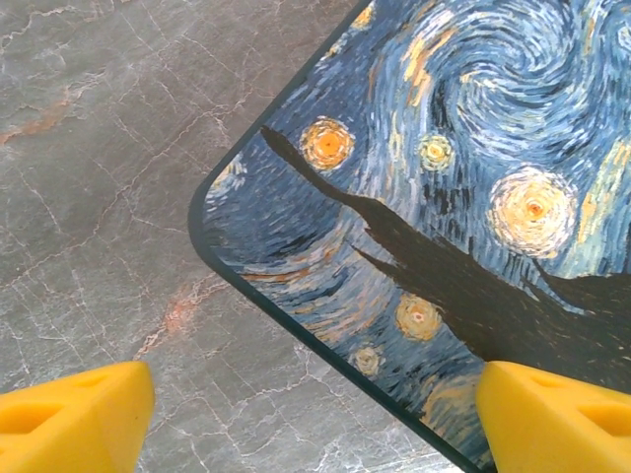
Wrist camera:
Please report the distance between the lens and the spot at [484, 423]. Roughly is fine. ~4 in
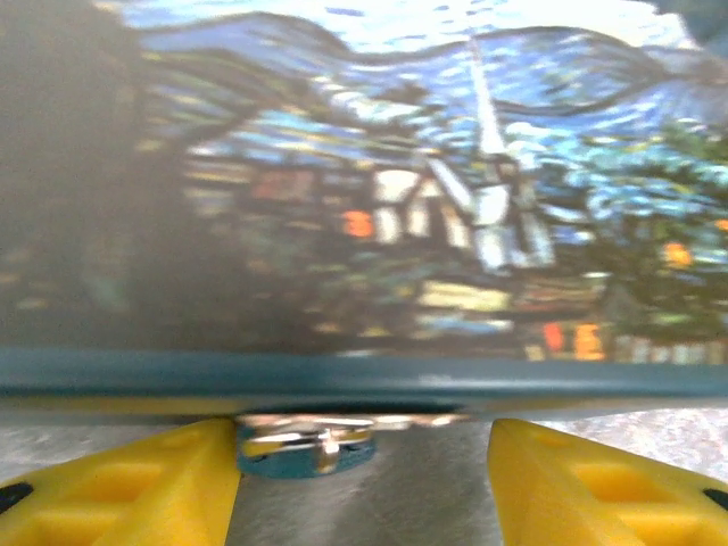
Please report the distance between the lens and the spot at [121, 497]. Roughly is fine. ~3 in
